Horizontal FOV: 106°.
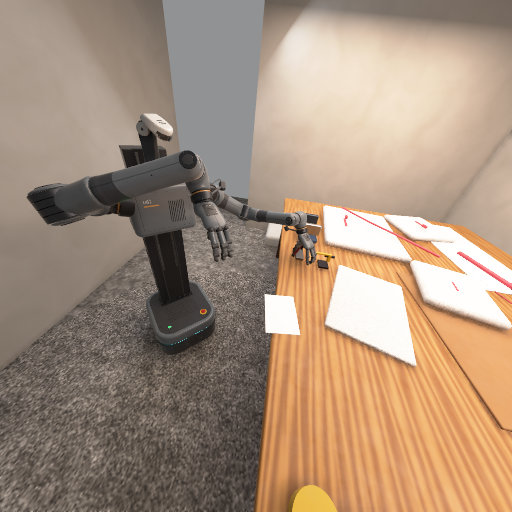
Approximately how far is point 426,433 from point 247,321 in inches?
48.98

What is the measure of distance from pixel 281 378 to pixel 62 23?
232.0 cm

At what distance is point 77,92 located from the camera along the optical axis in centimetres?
133.1

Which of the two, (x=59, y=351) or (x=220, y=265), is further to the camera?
(x=220, y=265)

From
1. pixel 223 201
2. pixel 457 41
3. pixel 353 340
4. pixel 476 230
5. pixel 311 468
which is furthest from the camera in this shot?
pixel 476 230

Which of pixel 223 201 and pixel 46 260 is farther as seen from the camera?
pixel 46 260

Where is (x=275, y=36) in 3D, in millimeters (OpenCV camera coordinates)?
(185, -2079, 1804)

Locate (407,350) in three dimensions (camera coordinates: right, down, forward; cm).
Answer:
(58.9, 36.8, 74.1)

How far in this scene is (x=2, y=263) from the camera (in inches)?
43.64

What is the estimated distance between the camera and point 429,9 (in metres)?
1.583

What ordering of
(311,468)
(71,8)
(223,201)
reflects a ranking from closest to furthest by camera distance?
(311,468)
(223,201)
(71,8)

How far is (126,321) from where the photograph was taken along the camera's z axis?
5.050ft

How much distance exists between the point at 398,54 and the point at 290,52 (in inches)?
38.87

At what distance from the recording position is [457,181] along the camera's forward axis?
224.5 centimetres

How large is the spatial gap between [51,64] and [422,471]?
2504 millimetres

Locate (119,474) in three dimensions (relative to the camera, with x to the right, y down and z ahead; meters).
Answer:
(-0.655, 1.048, 0.914)

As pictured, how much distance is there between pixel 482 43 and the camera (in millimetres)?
1641

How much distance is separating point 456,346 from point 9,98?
2480 millimetres

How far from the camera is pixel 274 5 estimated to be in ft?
5.568

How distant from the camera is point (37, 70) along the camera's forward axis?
1.109 meters

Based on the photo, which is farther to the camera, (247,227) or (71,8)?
(247,227)

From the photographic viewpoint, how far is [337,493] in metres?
0.446

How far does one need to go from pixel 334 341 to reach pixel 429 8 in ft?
9.089
